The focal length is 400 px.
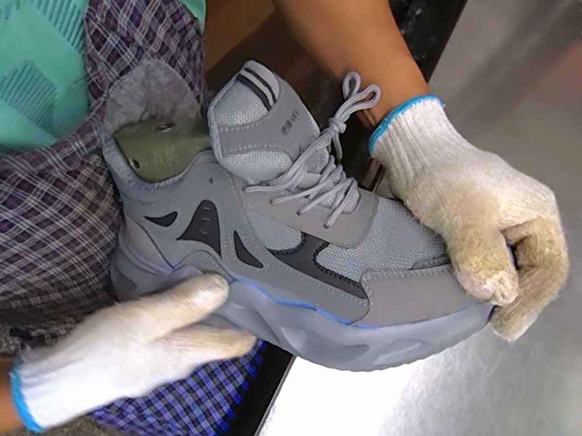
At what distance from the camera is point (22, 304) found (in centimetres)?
34.0

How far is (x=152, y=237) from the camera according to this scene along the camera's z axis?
0.30 metres

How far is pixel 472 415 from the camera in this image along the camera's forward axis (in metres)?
0.33

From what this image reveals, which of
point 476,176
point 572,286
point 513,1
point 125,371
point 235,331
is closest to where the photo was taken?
point 476,176

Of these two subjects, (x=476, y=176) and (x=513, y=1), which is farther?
(x=513, y=1)

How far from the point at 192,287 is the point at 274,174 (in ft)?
0.33

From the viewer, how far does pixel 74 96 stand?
237mm

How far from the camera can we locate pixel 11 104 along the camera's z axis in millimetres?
216

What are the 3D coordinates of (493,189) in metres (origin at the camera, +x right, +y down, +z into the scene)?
(0.119, -0.017, 0.238)

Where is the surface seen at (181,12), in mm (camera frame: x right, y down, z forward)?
(-76, -142, 278)

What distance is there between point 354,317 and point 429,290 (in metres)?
0.05

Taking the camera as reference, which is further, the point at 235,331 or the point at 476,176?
the point at 235,331

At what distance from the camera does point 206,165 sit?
25.4 cm

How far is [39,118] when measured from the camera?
0.23 meters

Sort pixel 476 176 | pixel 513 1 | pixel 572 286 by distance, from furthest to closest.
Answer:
pixel 513 1
pixel 572 286
pixel 476 176

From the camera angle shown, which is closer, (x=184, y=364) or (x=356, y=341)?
(x=356, y=341)

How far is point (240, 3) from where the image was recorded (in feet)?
2.67

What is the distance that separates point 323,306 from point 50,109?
20.2 cm

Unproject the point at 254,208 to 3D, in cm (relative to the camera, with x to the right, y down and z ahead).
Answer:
(-2.4, -0.6, 26.2)

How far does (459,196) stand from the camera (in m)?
0.23

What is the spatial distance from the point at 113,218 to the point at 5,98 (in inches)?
4.79

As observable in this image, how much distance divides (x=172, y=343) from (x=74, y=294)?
0.13 meters

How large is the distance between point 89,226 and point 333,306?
186 mm
